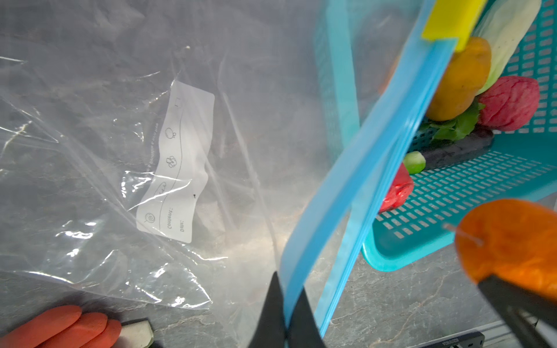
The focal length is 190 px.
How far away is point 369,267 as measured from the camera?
0.312 m

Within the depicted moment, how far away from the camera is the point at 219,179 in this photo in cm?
22.5

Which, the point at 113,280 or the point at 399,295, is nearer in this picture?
the point at 113,280

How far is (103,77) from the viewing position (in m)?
0.181

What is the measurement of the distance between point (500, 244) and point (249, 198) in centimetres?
20.9

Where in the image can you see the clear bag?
(99,186)

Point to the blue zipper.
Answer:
[376,157]

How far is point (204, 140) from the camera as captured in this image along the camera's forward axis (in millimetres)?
213

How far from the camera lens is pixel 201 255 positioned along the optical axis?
0.234 m

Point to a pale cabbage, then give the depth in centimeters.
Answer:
(509, 36), 23.9 centimeters

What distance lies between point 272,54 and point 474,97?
0.248 meters

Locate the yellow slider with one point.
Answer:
[449,21]

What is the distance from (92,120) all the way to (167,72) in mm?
80

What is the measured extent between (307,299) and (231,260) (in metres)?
0.195

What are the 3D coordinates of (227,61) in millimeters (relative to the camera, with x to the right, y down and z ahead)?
(-58, -108, 206)

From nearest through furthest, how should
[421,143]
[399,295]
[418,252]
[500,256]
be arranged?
1. [500,256]
2. [418,252]
3. [421,143]
4. [399,295]

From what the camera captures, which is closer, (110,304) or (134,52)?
(134,52)

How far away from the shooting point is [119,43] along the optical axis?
7.10 inches

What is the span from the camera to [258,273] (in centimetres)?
25.9

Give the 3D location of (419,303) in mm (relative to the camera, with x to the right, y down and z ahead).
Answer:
(252, 228, 360)

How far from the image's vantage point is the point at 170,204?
8.44 inches
